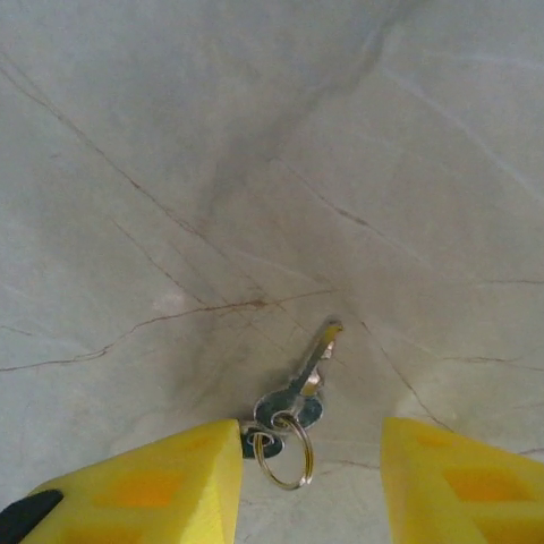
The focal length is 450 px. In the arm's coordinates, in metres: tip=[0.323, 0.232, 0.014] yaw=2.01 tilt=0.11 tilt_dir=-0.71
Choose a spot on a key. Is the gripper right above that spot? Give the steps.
Key: at (315, 368)
Where the gripper would land: (309, 434)
Gap right in the image ≈ 0.001 m
Gap up in the image ≈ 0.017 m
Image right, in the arm's axes = (cos(yaw), sin(yaw)) = (cos(2.01), sin(2.01)) = (-0.425, 0.905)
Image up, in the arm's axes = (-sin(yaw), cos(yaw)) = (-0.905, -0.425)
Move = gap right × image right + gap up × image up = 0.001 × (-0.425, 0.905) + 0.017 × (-0.905, -0.425) = (-0.016, -0.006) m
Goal = tip + move = (0.323, 0.232) + (-0.016, -0.006) = (0.307, 0.226) m
Length of the move = √((-0.016)² + (-0.006)²) = 0.017 m
Lined up (within 0.02 m)? 0.017 < 0.02, so yes
